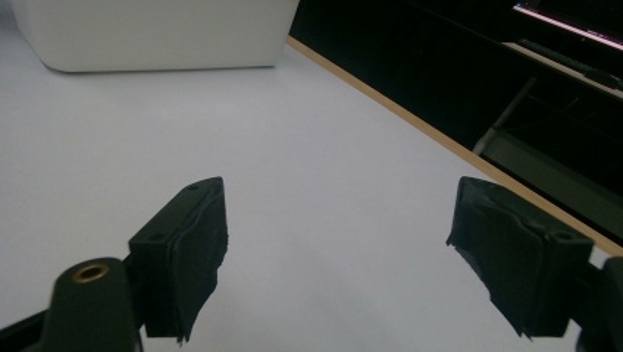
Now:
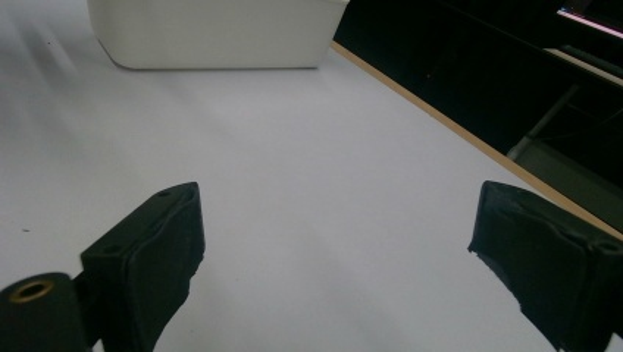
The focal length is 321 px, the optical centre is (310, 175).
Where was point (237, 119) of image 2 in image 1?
[185, 121]
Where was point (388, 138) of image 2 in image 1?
[347, 135]
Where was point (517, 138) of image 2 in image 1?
[483, 130]
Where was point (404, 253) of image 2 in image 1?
[359, 250]
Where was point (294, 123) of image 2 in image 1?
[248, 124]
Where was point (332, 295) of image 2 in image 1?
[281, 300]
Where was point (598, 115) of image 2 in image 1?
[556, 105]
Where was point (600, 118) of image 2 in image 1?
[557, 107]
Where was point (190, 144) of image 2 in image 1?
[130, 149]
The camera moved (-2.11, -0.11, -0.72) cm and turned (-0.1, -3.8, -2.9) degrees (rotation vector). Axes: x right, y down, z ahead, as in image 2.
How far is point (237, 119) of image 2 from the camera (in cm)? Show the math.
In image 1: (185, 121)
Lens distortion: small
With the camera's turn undone = (185, 121) rotated by (0.1, 3.8, 2.9) degrees = (212, 116)
Shift in x = 212 - 237 = -25 px
Pixels from centre = 212 - 310 = -98 px
Depth = (focal length * move right - pixels from centre * move ahead) / shift = (321 * (-2.11) - (-98) * (-0.72)) / (-25) = (-677.31 - 70.56) / (-25) = -747.87 / (-25) = 29.9 cm
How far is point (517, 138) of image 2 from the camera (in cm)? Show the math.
In image 1: (483, 130)
Lens distortion: small
With the camera's turn undone = (483, 130) rotated by (0.1, 3.8, 2.9) degrees = (514, 137)
Shift in x = 514 - 517 = -3 px, too small to triangulate
Depth by eye: about 170.1 cm
